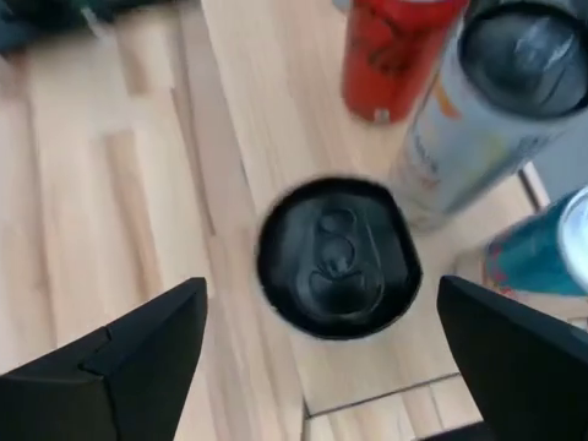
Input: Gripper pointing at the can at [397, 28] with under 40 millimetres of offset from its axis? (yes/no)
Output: no
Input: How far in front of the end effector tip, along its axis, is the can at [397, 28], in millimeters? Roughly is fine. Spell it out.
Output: one hundred thirty-seven millimetres
